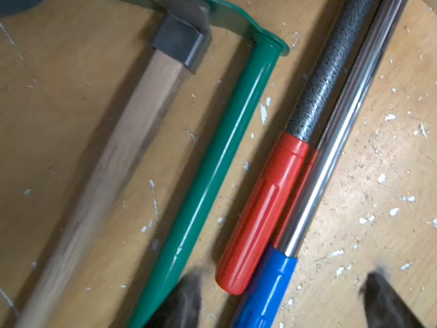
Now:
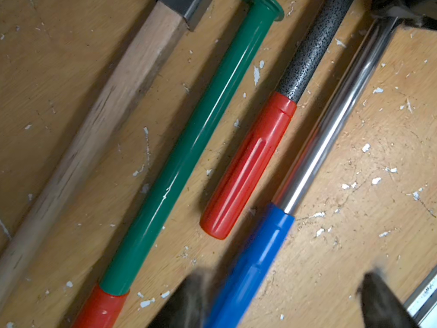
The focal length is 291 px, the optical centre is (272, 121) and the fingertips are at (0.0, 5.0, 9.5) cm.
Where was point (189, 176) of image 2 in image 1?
[201, 229]
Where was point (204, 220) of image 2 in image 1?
[220, 275]
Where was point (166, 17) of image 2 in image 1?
[166, 66]
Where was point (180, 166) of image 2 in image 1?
[191, 220]
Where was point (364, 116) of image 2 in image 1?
[377, 145]
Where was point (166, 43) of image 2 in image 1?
[168, 93]
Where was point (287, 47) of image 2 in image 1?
[294, 81]
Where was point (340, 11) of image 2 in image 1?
[349, 42]
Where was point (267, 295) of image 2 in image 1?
out of view
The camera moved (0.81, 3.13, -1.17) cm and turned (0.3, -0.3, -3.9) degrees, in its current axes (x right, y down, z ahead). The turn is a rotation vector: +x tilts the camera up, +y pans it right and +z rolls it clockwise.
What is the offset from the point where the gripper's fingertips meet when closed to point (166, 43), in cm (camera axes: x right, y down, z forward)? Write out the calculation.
Match in image 1: (168, 93)
Lens distortion: small, but non-square pixels can throw off triangulation
Depth ≈ 21.1 cm
Right of the camera ≈ -7.7 cm
Down from the camera ≈ -5.3 cm
From the fingertips = (right, down, depth) - fingertips = (-7.7, -5.3, 21.1) - (0.0, 5.0, 9.5) = (-7.7, -10.3, 11.6) cm
Is that point where the fingertips would close? no
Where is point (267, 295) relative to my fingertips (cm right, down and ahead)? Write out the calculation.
Match in image 1: out of view, so can't triangulate
Depth ≈ 24.6 cm
Right of the camera ≈ -0.4 cm
Down from the camera ≈ 13.8 cm
From the fingertips = (right, down, depth) - fingertips = (-0.4, 13.8, 24.6) - (0.0, 5.0, 9.5) = (-0.4, 8.8, 15.1) cm
Is that point where the fingertips would close? no
